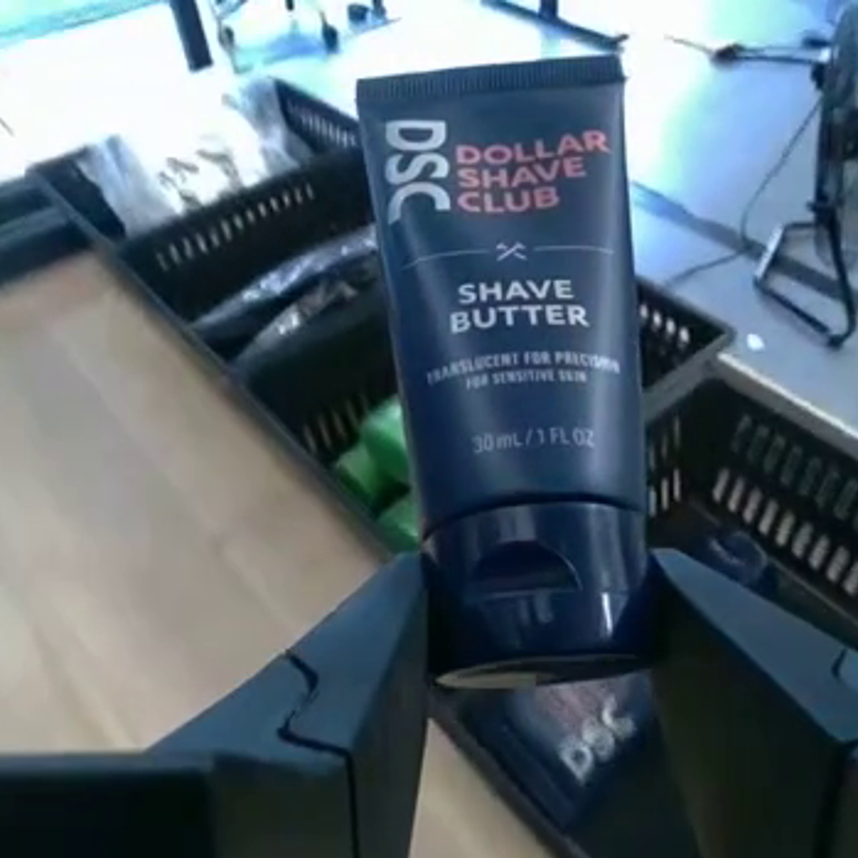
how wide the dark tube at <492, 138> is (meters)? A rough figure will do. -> 0.03 m
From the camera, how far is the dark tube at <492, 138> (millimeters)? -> 103 mm
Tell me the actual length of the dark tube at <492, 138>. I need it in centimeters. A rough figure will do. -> 8 cm
